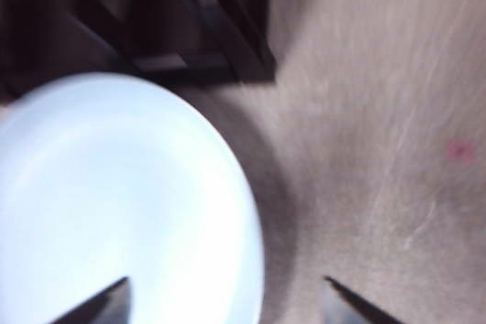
The blue plate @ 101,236, left of the hand or right of it?
From the hand's current position, the blue plate is to the left.
How far should I advance the hand so its fingertips are level with the blue plate? I need it in m. A rough figure will do.
The axial distance from the jaws to the blue plate is 0.11 m.
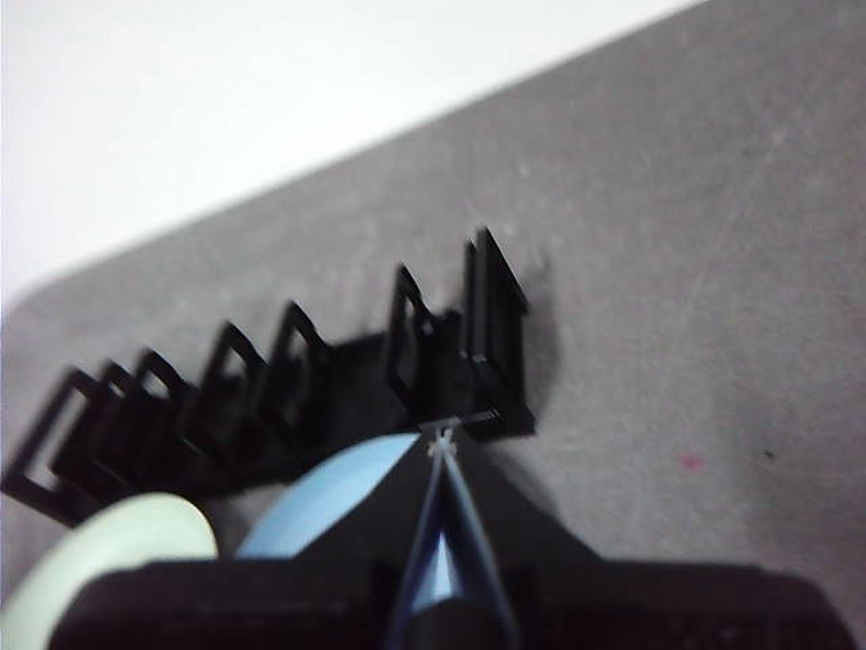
The blue plate @ 333,493, left of the hand or right of it?
From the hand's current position, the blue plate @ 333,493 is to the left.
How far should I advance the hand so its fingertips are level with the blue plate @ 333,493? I need it in m. A rough figure will do.
The axial distance from the jaws to the blue plate @ 333,493 is 0.22 m.
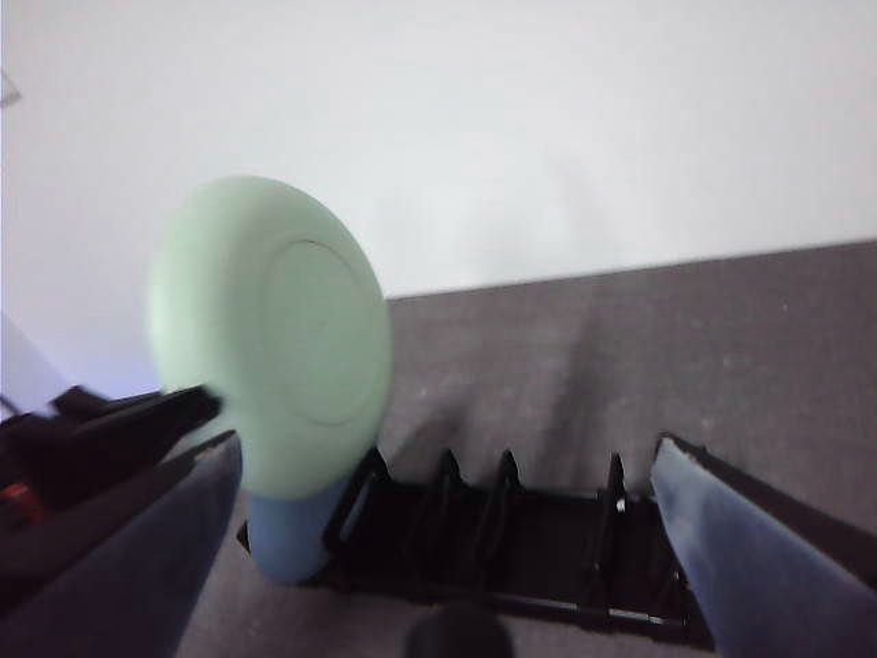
The rack @ 548,547, left of the hand or right of it?
From the hand's current position, the rack @ 548,547 is to the right.
How far should I advance the hand so its fingertips are level with the rack @ 548,547? I need it in m. A rough figure will do.
The axial distance from the jaws to the rack @ 548,547 is 0.31 m.
